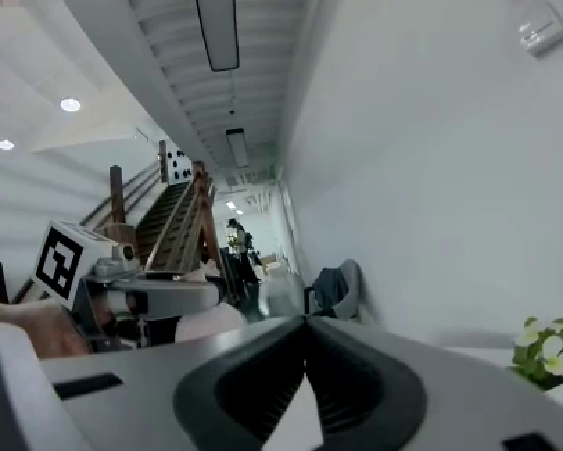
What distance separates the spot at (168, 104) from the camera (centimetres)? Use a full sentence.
The distance between the lens and the spot at (168, 104) is 166.2 centimetres.
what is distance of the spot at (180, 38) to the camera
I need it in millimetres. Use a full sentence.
The range from the camera to the spot at (180, 38) is 1174 millimetres.
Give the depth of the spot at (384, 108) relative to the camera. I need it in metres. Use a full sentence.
From the lens, the spot at (384, 108) is about 0.650 metres away.
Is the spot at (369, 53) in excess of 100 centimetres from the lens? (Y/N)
N
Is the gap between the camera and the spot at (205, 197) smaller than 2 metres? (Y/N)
N
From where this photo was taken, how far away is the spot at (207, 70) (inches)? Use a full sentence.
Measured from the camera, the spot at (207, 70) is 62.4 inches away.
